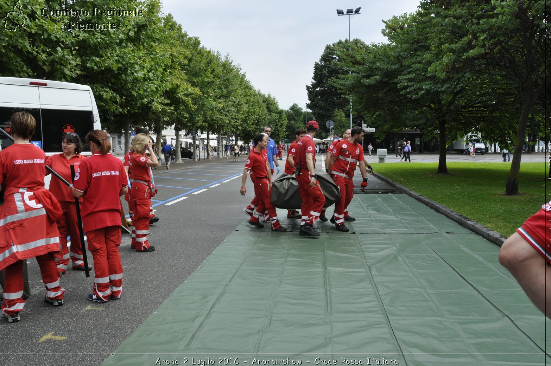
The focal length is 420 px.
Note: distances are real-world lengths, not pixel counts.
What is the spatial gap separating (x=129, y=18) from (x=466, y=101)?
1378cm

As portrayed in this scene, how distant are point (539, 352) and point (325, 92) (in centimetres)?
6586

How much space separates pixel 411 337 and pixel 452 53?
983 centimetres

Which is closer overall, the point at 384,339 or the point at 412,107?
the point at 384,339

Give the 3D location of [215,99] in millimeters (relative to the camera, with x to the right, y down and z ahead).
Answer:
(-5679, -7929, 40181)

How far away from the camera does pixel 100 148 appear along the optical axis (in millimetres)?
4441

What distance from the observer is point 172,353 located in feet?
10.5

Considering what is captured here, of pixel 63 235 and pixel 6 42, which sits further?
pixel 6 42

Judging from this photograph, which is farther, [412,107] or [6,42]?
[412,107]

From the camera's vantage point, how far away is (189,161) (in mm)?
40379

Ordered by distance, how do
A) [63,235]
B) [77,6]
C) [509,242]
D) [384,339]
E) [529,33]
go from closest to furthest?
[509,242], [384,339], [63,235], [529,33], [77,6]

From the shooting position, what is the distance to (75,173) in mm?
5041

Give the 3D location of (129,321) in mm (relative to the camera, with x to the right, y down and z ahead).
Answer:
(-1320, 1248, 3834)

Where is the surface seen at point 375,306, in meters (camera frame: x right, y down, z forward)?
(0.96, 1.19, 4.08)

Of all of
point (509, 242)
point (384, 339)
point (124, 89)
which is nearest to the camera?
point (509, 242)

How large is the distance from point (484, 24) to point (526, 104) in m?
2.90

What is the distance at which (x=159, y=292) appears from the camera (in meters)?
4.58

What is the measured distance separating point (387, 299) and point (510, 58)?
998cm

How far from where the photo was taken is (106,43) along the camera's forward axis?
15182mm

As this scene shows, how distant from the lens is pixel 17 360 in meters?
3.11

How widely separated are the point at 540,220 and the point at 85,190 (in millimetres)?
4038

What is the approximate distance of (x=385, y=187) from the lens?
15.6m

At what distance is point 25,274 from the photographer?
4.42 m
